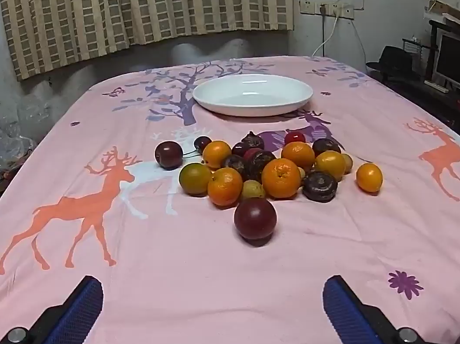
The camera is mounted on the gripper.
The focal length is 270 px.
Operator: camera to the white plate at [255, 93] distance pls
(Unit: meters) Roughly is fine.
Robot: 0.58 m
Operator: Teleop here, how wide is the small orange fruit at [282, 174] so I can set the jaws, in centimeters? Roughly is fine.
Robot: 4 cm
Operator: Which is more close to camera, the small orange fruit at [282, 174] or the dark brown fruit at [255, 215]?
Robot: the dark brown fruit
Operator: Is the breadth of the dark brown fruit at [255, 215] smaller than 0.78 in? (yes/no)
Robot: no
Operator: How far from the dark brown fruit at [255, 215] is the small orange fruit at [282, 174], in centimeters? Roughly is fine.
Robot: 7 cm
